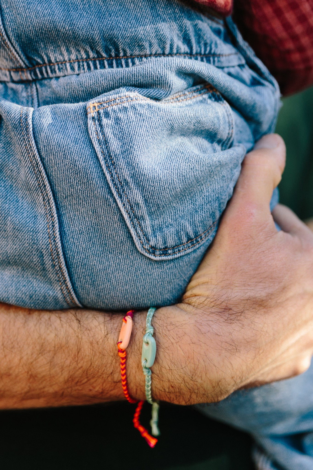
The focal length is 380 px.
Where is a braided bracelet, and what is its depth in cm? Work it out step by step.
Position in the image: (123, 357)
Edges: (124, 317), (150, 446)
Size in pixels = √((150 - 124)² + (446 - 317)²) = 132 px
True size ≈ 9.0 cm
Depth = focal length · true size / size in pixels = 380 · 9.0 / 132 = 25.9 cm
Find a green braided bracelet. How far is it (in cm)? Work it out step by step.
Position in the image: (147, 370)
Edges: (148, 309), (153, 435)
Size in pixels = √((153 - 148)² + (435 - 309)²) = 126 px
True size ≈ 8.5 cm
Depth = focal length · true size / size in pixels = 380 · 8.5 / 126 = 25.6 cm
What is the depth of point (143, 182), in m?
0.23
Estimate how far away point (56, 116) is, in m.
0.23
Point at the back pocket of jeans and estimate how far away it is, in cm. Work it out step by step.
Position in the image: (167, 165)
Edges: (136, 90), (189, 251)
Size in pixels = √((189 - 136)² + (251 - 90)²) = 169 px
True size ≈ 10.7 cm
Depth = focal length · true size / size in pixels = 380 · 10.7 / 169 = 24.1 cm
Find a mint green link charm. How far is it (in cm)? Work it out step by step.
Position in the image: (148, 350)
Edges: (147, 367), (149, 333)
Size in pixels = √((149 - 147)² + (367 - 333)²) = 34 px
True size ≈ 2.3 cm
Depth = focal length · true size / size in pixels = 380 · 2.3 / 34 = 25.7 cm
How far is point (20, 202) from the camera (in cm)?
24.3
